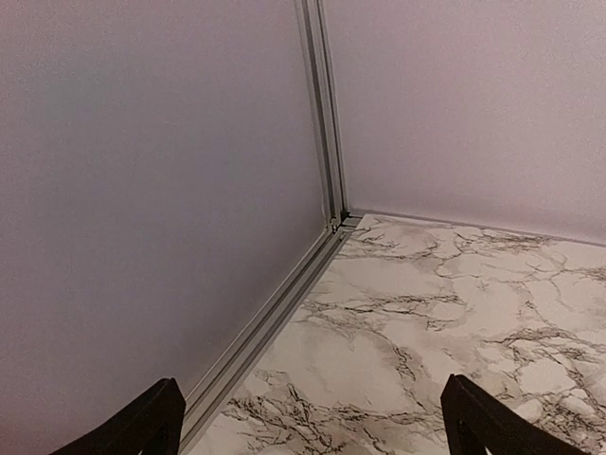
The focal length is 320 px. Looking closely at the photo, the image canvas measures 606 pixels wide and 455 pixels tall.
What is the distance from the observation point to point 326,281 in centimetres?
38.5

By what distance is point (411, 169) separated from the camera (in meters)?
0.472

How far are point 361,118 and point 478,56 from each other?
0.665ft

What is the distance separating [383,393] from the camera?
243 millimetres

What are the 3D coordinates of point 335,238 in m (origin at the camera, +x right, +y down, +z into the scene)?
(0.041, 0.006, 0.490)

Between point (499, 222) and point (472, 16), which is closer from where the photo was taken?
point (472, 16)

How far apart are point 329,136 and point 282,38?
172mm

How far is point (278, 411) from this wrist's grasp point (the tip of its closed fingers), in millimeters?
181

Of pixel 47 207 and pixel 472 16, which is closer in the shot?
pixel 47 207

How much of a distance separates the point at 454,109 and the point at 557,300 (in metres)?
0.284

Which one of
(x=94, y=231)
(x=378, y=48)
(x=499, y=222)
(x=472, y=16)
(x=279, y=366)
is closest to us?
(x=94, y=231)

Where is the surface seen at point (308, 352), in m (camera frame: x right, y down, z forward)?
(-0.001, 0.114, 0.296)

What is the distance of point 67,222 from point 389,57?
431 millimetres

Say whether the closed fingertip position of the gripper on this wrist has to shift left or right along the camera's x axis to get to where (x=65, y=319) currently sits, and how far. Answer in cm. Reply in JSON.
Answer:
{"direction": "left", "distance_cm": 18.0}

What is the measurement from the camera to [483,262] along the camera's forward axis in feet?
1.196

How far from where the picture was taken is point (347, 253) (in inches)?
16.78

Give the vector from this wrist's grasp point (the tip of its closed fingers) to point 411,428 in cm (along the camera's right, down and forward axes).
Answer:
(7.9, 9.9, 11.7)

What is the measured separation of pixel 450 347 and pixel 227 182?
27.9 cm

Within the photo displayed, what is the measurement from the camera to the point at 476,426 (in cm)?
6.9

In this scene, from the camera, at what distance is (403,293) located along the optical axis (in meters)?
0.344

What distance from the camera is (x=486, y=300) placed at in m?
0.311

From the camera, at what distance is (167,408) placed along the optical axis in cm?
8.2

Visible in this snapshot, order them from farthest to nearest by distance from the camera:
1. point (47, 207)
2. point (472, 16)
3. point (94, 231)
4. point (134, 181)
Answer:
point (472, 16)
point (134, 181)
point (94, 231)
point (47, 207)

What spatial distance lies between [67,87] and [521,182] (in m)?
0.530

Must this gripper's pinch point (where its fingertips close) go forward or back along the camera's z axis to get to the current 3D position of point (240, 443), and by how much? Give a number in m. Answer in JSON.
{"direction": "forward", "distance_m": 0.126}

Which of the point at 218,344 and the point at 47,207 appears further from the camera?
the point at 218,344

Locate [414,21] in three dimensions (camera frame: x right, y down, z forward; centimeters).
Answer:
(14.3, -28.8, 35.2)
